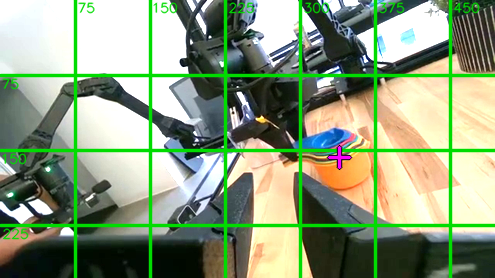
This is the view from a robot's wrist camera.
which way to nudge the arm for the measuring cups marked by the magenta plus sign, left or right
Right
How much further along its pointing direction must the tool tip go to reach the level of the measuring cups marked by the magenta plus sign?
8.6 inches
